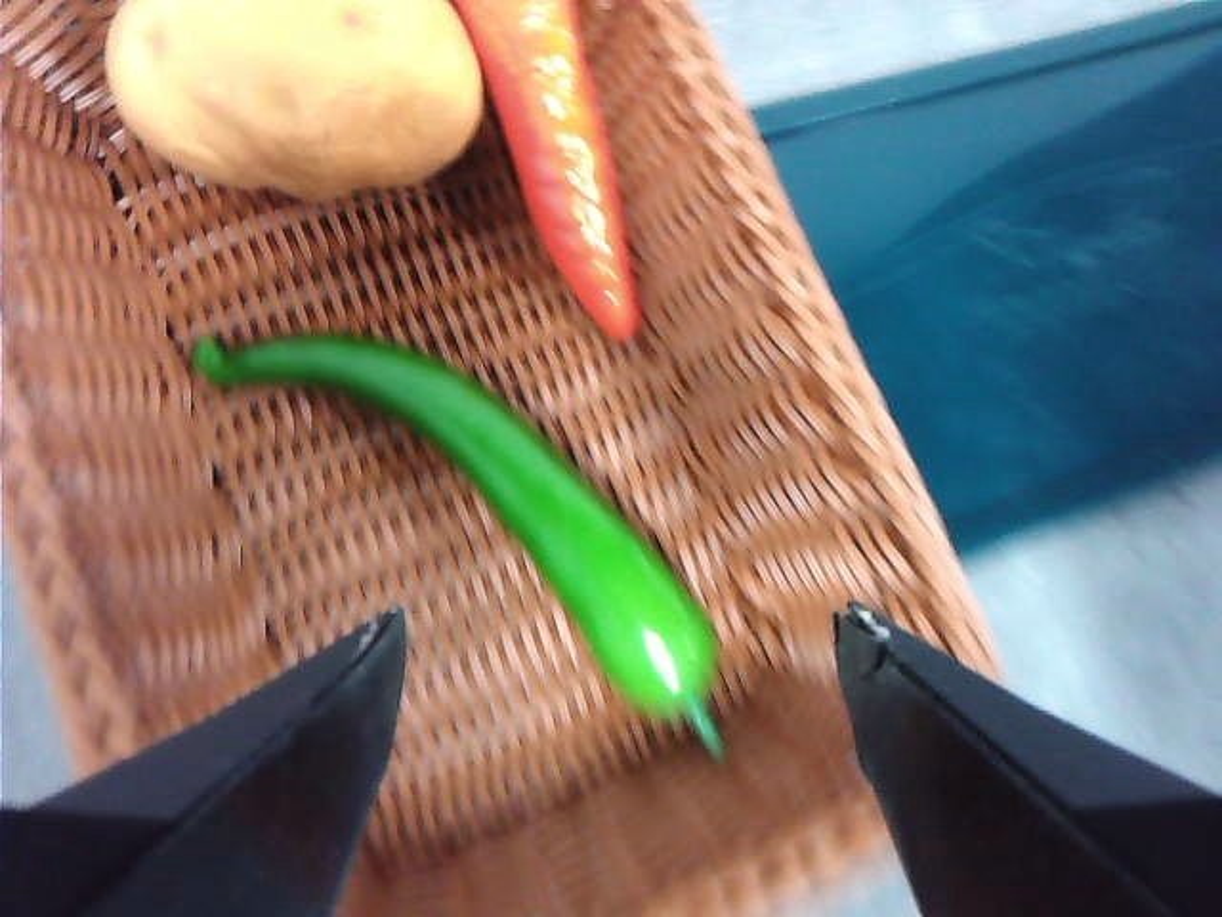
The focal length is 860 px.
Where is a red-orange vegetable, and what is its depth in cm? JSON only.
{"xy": [564, 161], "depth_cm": 24.4}
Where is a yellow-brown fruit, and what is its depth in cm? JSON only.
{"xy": [296, 86], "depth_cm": 21.5}
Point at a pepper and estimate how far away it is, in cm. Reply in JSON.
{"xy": [518, 488], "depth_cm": 22.8}
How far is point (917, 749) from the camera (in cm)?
10.6
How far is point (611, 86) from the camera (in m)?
0.254
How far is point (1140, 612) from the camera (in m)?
0.291
